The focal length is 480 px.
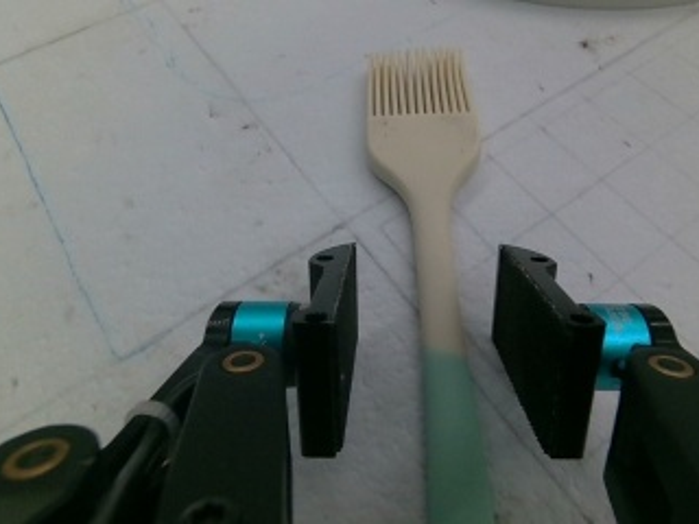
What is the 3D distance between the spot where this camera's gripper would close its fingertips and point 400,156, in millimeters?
41

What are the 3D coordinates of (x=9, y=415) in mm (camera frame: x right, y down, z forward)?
(-74, 34, 109)

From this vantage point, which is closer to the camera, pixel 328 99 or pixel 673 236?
pixel 673 236

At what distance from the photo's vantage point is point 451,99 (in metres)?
0.141

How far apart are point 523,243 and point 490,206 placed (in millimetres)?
14

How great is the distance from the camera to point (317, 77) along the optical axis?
15.5 centimetres

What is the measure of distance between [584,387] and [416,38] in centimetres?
13.4

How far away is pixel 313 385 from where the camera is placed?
0.073 meters

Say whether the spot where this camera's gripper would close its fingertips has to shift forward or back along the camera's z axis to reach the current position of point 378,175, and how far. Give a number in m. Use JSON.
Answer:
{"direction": "forward", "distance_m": 0.019}

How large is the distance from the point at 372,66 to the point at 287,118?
0.034 m

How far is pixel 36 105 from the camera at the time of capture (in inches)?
6.25

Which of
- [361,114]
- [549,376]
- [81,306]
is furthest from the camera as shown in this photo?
[361,114]

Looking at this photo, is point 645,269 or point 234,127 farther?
point 234,127

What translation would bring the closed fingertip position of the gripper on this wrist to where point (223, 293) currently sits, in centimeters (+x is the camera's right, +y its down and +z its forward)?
(-4.8, 0.0, 0.7)

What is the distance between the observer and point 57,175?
0.143m

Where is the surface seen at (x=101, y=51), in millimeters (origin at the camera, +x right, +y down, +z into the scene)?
(-86, -73, 170)

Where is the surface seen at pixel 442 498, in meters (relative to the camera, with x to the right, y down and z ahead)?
(0.018, 0.046, 0.091)

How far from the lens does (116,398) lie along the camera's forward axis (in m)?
0.109

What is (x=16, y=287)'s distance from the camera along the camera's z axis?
0.411 feet

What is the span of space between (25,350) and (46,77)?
9.9cm

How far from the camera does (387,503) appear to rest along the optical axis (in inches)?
3.67

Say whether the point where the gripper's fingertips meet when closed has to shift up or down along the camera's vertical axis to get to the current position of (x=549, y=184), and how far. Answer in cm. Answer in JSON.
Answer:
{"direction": "up", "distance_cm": 2.9}

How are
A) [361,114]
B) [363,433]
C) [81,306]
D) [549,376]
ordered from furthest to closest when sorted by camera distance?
[361,114] > [81,306] > [363,433] > [549,376]

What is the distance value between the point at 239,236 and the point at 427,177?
0.171 feet

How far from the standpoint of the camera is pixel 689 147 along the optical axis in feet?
0.425

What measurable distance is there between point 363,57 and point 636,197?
0.096m

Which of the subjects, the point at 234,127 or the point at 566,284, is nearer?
the point at 566,284
